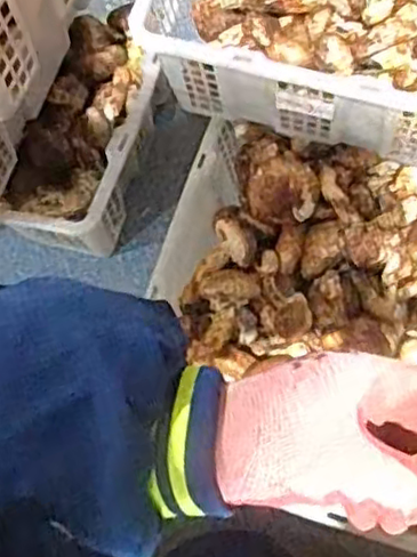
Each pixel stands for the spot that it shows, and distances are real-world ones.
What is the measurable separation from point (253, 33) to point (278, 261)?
9.67 inches

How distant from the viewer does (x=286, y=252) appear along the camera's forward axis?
0.798 metres

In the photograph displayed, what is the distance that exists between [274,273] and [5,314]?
1.669 feet

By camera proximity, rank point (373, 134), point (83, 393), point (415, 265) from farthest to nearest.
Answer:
point (415, 265) > point (373, 134) > point (83, 393)

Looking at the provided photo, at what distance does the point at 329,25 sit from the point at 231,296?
0.985 ft

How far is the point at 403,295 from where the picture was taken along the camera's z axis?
0.764m

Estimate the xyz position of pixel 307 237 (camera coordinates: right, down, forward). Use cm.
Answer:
(11.1, -4.6, 80.6)

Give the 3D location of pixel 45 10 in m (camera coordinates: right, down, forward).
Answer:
(-0.142, -0.232, 0.617)

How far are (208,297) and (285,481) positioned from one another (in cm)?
43.8

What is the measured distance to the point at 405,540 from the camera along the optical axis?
67.2 cm

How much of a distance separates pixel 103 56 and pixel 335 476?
670mm

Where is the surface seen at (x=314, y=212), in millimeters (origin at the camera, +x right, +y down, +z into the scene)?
(119, -74, 806)

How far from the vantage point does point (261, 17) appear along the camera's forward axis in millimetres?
717

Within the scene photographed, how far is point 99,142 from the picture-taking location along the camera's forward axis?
2.728 feet

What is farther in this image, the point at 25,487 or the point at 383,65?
the point at 383,65

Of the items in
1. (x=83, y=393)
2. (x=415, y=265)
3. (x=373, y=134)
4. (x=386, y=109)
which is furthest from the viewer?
(x=415, y=265)

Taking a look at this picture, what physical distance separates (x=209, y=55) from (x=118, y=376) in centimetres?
42.7

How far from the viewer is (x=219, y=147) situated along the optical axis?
0.814 m

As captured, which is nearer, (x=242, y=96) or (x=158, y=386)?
(x=158, y=386)

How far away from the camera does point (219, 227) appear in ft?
2.571

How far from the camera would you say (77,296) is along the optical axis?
313mm

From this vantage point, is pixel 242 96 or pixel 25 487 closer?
pixel 25 487

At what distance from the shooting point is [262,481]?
308 millimetres
